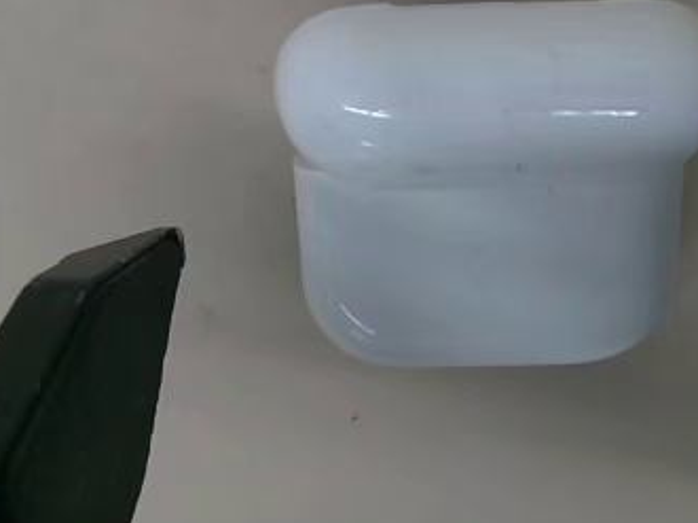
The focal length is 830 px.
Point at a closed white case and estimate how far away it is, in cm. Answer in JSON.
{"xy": [498, 183], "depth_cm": 9.4}
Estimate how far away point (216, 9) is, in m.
0.11
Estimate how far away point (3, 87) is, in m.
0.11
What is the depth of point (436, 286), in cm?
10.1
